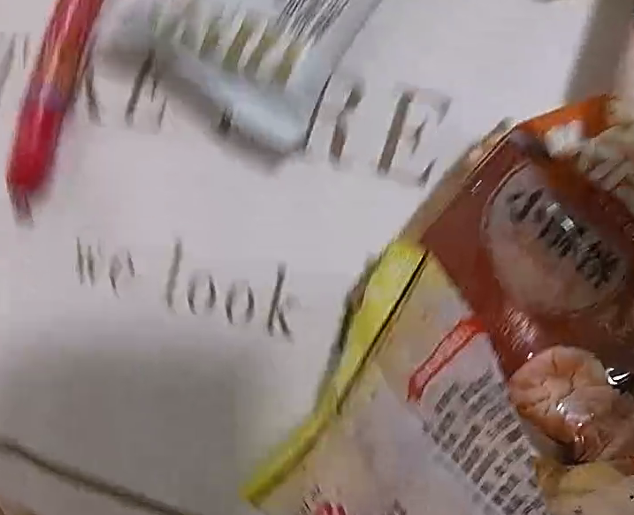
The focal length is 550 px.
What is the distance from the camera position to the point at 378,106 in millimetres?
151

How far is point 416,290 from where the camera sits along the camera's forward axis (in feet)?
0.471

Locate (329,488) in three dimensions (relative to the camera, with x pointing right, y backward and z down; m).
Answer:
(0.002, -0.146, 0.065)

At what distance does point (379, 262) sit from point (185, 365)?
65mm

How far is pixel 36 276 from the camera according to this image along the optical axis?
16.8 centimetres

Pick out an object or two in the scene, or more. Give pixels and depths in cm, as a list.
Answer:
- red sausage stick [79, 25]: 16.4 cm
- white packet [275, 8]: 14.4 cm

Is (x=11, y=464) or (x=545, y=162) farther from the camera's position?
(x=11, y=464)

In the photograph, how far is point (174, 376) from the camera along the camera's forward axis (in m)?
0.159

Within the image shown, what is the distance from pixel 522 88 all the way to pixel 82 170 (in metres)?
0.137

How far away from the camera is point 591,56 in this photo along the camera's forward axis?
0.475 feet

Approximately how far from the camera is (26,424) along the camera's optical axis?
167mm

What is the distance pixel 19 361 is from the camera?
0.168 meters

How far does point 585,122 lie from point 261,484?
0.146 metres

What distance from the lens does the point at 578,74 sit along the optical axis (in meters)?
0.144

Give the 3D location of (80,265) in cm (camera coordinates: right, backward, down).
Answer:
(-7.7, -16.5, -0.1)

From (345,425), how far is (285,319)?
35mm
